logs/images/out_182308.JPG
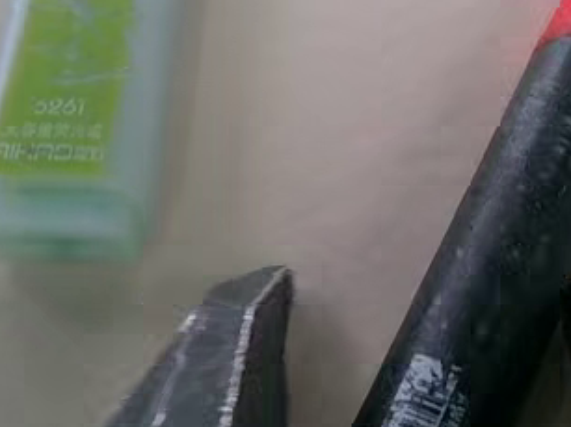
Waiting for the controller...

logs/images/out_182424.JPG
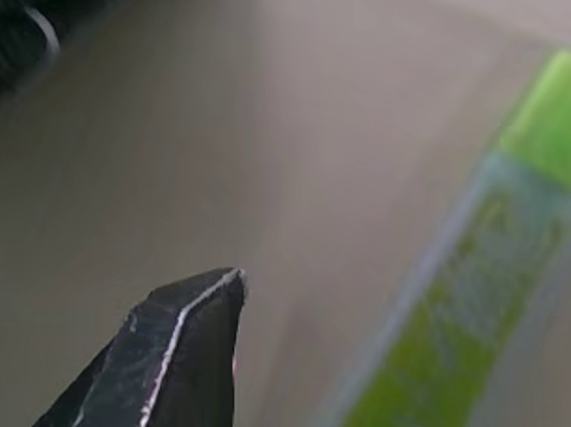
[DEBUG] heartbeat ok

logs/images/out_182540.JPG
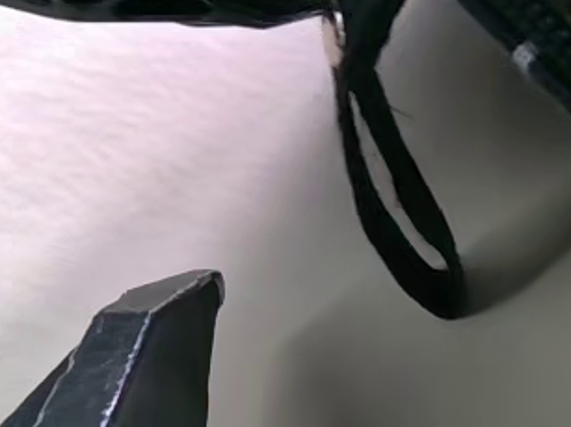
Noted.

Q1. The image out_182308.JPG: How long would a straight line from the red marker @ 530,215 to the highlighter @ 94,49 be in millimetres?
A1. 67 millimeters

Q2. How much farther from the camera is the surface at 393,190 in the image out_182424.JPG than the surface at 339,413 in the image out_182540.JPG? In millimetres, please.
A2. 31 millimeters

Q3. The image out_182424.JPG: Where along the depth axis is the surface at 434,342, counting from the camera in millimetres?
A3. 114 millimeters

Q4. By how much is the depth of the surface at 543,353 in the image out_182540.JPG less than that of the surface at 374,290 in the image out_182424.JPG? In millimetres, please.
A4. 23 millimeters

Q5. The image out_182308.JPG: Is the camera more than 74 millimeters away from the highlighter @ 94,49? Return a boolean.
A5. True

